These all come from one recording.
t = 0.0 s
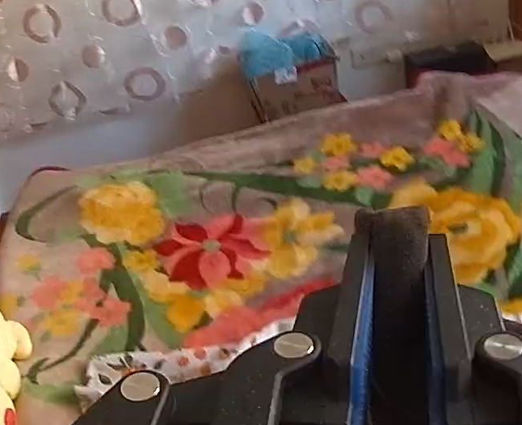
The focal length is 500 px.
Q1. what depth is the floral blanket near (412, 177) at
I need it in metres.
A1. Approximately 1.043 meters.

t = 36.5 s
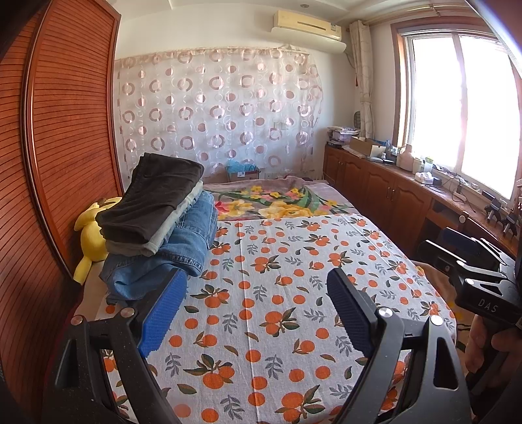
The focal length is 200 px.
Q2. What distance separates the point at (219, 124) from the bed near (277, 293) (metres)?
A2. My estimate is 1.969 meters.

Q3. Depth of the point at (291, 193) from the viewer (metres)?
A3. The point at (291, 193) sits about 1.411 meters away.

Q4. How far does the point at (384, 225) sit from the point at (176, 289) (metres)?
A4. Roughly 1.801 meters.

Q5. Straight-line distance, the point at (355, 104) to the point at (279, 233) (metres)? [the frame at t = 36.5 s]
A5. approx 2.417 meters

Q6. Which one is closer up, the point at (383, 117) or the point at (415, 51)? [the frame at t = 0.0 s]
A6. Going with the point at (383, 117).

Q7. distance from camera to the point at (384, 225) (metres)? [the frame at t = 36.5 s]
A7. Roughly 1.495 meters from the viewpoint.

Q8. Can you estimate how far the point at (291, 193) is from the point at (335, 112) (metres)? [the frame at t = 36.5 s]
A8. It comes to 1.467 meters.

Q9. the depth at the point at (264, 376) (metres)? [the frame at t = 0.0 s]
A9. The point at (264, 376) sits about 0.079 meters away.

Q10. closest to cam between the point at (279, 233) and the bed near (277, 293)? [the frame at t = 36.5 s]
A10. The bed near (277, 293) is closer.

